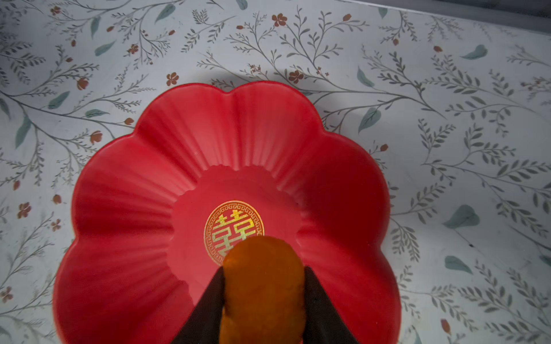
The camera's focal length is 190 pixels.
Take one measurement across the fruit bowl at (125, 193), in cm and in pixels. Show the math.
Actual size: about 24.2 cm
Opposite edges: (71, 212), (389, 212)
Size in pixels = 389 - 71 = 318 px
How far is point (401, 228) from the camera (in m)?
0.179
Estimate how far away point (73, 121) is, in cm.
23.2
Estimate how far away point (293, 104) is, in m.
0.161
